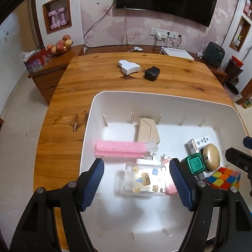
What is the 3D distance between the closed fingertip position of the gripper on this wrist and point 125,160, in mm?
93

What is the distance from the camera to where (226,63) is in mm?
1086

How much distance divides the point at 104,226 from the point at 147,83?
367 millimetres

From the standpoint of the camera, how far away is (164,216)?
0.528 feet

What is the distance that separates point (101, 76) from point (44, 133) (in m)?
0.24

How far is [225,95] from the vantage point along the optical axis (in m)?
0.34

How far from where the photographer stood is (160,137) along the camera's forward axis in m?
0.24

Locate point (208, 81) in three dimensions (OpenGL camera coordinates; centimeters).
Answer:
(33.4, 18.9, -37.8)

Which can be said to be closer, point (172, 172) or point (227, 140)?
point (172, 172)

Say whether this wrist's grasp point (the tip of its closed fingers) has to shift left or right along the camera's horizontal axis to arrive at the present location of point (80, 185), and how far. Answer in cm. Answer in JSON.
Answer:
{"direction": "left", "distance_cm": 4.4}

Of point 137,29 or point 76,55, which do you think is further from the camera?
point 137,29

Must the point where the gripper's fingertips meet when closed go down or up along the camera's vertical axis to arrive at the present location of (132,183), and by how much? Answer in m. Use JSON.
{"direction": "down", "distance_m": 0.040}

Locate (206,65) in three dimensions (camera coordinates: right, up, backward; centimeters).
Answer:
(93.9, 74.1, -103.9)

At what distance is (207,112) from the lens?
0.22 metres

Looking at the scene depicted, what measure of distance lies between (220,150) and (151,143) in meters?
0.20

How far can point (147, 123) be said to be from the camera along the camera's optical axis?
0.759 ft

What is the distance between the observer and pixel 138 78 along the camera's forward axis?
34.5 cm

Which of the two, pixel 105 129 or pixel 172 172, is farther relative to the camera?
pixel 105 129

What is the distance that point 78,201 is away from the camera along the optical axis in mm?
62

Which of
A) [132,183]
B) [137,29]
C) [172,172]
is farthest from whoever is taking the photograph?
[137,29]

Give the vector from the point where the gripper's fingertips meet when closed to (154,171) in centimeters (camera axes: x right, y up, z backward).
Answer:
(2.9, -2.6, -2.8)

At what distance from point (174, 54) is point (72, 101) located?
112.0cm

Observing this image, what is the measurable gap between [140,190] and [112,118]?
0.15 meters

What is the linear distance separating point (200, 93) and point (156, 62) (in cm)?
20.8

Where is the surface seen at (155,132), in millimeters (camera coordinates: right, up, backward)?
(56, -12, -225)

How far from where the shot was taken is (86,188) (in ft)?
0.24

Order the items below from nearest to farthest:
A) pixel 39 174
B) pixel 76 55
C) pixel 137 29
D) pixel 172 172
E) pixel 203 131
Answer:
1. pixel 172 172
2. pixel 39 174
3. pixel 203 131
4. pixel 76 55
5. pixel 137 29
